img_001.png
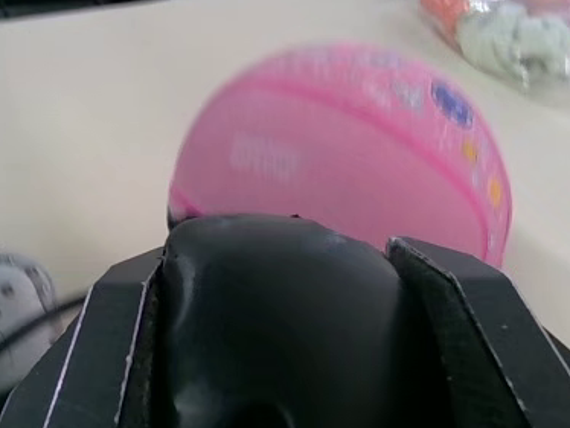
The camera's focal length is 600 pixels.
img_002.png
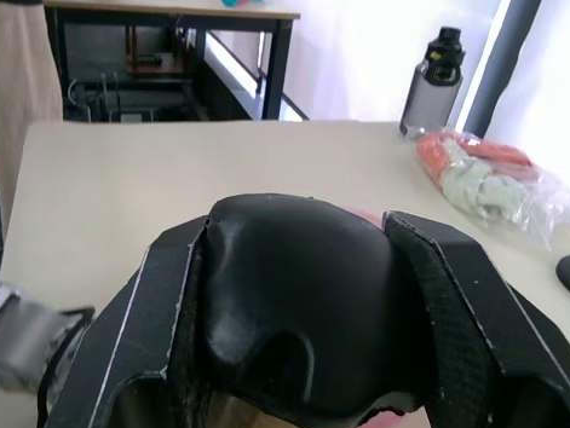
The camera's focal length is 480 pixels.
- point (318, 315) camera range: 6.8 cm
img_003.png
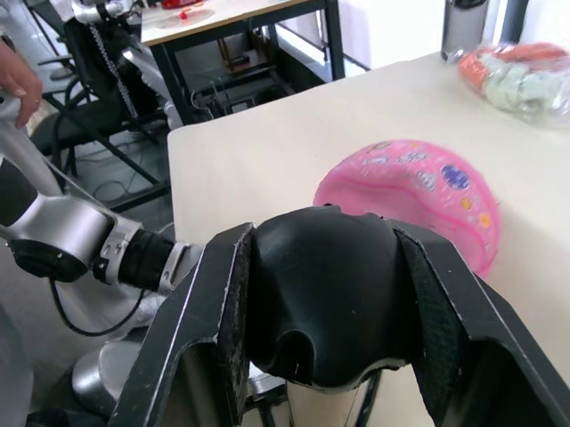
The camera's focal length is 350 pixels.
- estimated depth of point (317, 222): 8.5 cm
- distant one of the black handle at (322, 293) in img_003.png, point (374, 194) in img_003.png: point (374, 194) in img_003.png
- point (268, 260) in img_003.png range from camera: 8.0 cm
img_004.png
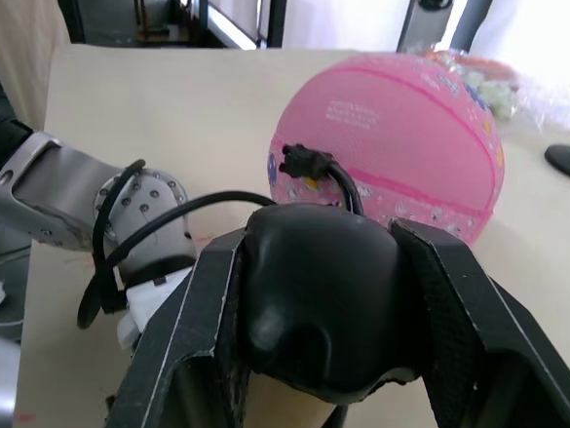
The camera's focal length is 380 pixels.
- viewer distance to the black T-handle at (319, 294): 6.7 cm
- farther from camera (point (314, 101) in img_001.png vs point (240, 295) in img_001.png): point (314, 101) in img_001.png
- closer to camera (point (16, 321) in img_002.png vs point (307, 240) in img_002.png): point (307, 240) in img_002.png
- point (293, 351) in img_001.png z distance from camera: 6.7 cm
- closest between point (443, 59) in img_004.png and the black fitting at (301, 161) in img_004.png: the black fitting at (301, 161) in img_004.png
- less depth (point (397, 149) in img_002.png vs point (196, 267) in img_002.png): point (196, 267) in img_002.png
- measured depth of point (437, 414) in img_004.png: 6.9 cm
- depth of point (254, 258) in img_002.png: 7.3 cm
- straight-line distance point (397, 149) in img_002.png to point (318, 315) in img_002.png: 84.6 cm
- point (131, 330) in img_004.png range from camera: 19.5 cm
